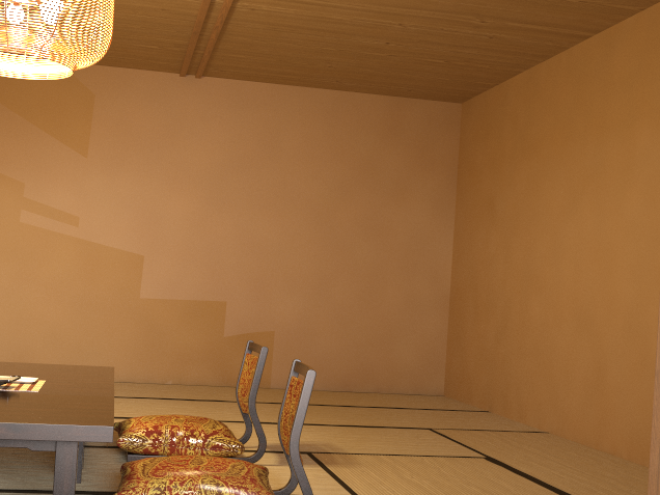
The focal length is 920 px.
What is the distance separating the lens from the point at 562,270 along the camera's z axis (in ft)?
19.6

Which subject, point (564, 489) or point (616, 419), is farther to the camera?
point (616, 419)

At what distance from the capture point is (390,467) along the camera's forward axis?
14.3 feet

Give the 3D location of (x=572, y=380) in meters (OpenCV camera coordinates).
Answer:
(1.49, 0.82, 5.72)

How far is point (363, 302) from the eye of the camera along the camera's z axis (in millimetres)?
7715

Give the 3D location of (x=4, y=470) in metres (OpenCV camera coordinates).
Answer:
(-1.33, 0.91, 3.67)

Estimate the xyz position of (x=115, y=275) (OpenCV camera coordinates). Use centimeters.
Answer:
(-171, 22, 726)

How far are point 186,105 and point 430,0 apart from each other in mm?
2749

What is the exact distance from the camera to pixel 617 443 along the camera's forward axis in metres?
5.16

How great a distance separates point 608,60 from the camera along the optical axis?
5625mm

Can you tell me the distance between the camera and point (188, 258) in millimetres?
7395

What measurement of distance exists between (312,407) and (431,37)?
2.63 meters

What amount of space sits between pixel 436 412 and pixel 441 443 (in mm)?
1447

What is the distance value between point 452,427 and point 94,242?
3.19 m

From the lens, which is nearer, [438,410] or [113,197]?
[438,410]

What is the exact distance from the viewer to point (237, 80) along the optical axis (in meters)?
7.54

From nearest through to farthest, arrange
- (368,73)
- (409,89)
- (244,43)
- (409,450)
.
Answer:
(409,450) → (244,43) → (368,73) → (409,89)

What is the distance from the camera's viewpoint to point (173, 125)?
741 centimetres

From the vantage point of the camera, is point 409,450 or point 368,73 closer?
point 409,450

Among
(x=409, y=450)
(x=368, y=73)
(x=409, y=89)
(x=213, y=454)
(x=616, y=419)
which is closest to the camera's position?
(x=213, y=454)

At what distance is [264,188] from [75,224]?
1.54 meters

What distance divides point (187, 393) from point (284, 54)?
101 inches

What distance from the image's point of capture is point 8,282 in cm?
707
